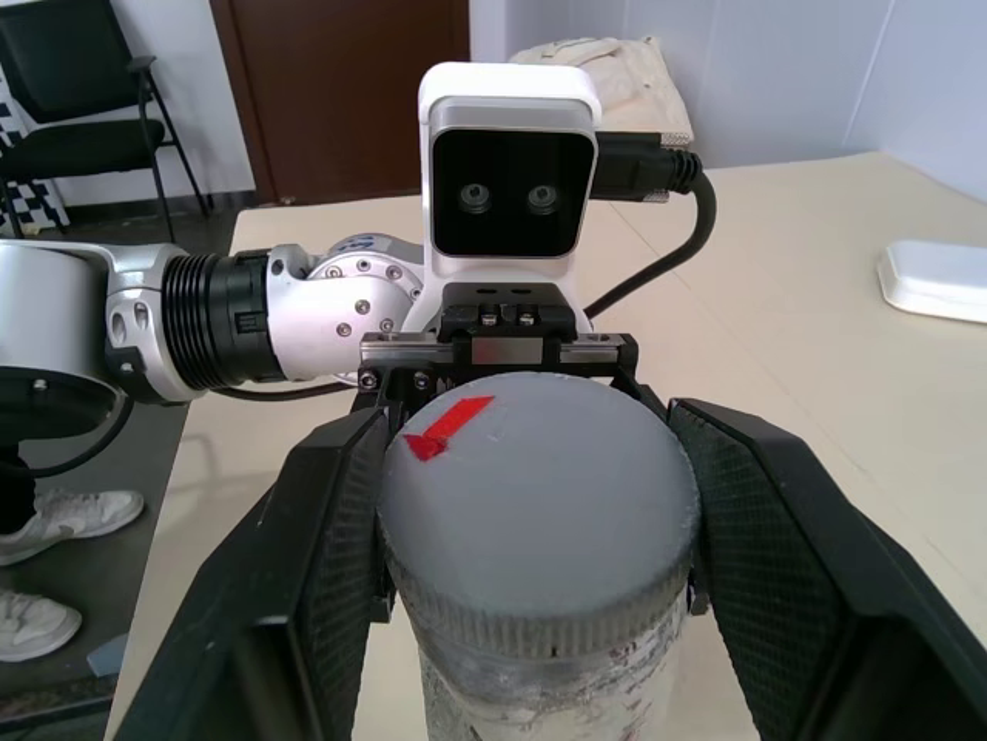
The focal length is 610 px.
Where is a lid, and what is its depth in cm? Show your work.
Location: (531, 510)
Edge pixels: (381, 514), (697, 514)
Size in pixels = 697 - 381 = 316 px
Real size ≈ 4.4 cm
Depth = focal length · real size / size in pixels = 610 · 4.4 / 316 = 8.5 cm
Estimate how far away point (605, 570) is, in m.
0.077
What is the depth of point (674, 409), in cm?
9.9
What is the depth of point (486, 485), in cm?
8.8
